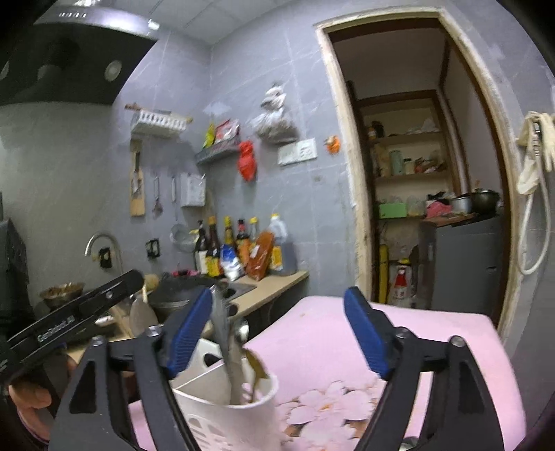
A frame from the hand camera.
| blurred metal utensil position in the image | x=222, y=333 |
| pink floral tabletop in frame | yep |
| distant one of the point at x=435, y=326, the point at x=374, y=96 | the point at x=374, y=96 |
